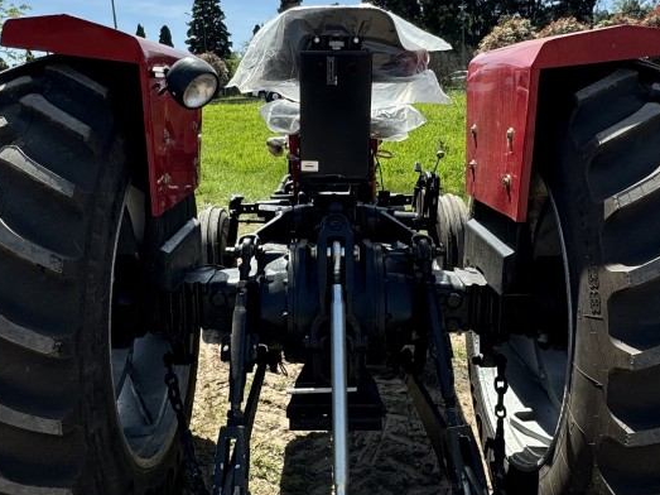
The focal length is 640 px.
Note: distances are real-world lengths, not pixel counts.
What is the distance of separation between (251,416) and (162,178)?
2.98 feet

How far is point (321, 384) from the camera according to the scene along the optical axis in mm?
2534

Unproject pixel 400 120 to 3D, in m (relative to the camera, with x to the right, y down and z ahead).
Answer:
(0.49, -0.88, 4.39)

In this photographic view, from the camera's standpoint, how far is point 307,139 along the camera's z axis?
2.63 metres

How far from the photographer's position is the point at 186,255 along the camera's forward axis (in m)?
2.57

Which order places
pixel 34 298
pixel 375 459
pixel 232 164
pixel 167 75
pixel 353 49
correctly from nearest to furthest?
1. pixel 34 298
2. pixel 167 75
3. pixel 353 49
4. pixel 375 459
5. pixel 232 164

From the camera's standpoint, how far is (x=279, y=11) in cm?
306

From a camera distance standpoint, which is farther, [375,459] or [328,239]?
[375,459]

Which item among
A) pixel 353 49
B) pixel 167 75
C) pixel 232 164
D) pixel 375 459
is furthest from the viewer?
pixel 232 164

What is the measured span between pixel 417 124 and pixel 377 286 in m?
2.36

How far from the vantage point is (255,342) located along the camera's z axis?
7.77 feet

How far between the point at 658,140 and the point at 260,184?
10.7 metres

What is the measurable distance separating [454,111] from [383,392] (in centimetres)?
1602

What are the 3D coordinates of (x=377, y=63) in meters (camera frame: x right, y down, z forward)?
(0.28, -1.09, 3.72)

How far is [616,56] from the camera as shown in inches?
70.8

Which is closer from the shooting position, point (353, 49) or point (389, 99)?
point (353, 49)

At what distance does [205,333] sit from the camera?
4.89 m

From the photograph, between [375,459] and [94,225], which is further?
[375,459]

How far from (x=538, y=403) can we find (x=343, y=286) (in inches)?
45.2

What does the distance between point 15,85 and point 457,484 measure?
5.76ft

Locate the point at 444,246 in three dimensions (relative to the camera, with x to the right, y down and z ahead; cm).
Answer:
(88, -1, 491)

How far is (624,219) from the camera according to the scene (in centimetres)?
164

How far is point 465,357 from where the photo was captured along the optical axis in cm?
422
